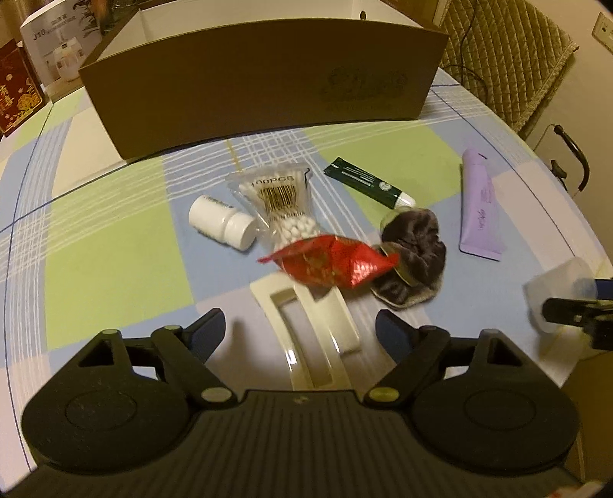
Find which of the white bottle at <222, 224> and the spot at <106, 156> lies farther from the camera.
The spot at <106, 156>
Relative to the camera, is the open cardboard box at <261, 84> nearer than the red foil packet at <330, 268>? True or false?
False
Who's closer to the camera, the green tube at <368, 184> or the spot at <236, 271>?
The spot at <236, 271>
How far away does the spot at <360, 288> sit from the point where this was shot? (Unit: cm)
19.3 centimeters
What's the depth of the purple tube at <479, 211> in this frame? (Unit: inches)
8.3 inches
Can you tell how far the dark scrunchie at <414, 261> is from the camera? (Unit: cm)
17.0 centimeters
